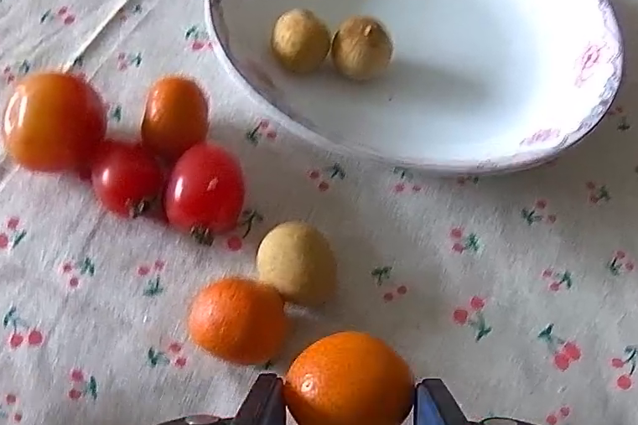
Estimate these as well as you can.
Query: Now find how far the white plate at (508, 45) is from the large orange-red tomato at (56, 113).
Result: 8 inches
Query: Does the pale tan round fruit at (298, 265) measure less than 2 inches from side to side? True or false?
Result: True
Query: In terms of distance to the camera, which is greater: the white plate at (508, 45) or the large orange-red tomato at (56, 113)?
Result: The white plate
